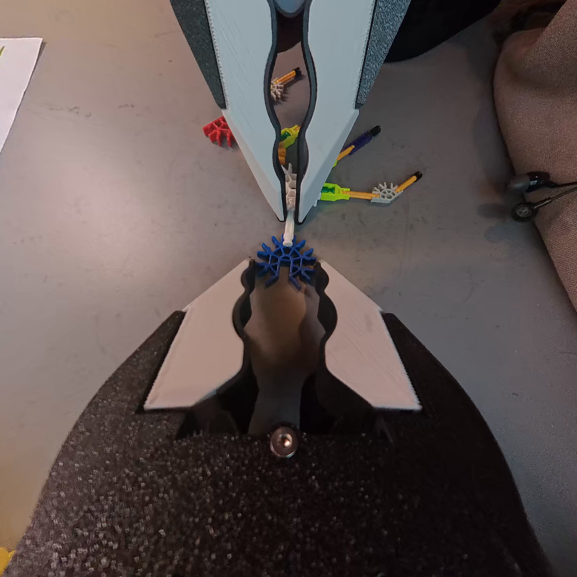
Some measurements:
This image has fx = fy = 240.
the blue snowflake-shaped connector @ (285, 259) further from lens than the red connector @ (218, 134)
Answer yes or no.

no

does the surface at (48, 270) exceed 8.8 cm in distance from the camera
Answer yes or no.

yes

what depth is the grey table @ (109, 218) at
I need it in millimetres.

161 mm

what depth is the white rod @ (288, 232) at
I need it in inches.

6.1 in

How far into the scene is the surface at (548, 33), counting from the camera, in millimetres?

147 mm

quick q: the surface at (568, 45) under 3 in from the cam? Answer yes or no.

no

